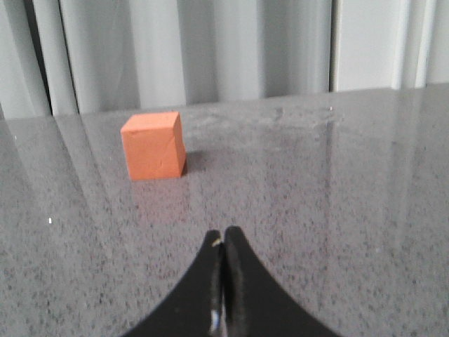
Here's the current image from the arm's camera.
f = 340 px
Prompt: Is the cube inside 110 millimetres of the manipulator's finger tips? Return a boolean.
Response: False

